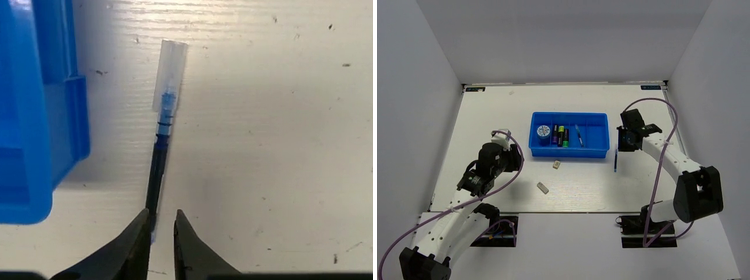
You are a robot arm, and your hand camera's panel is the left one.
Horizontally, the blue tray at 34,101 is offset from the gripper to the left.
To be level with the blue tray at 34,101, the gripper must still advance 2.3 cm.
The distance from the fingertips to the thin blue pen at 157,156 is 7.8 cm.
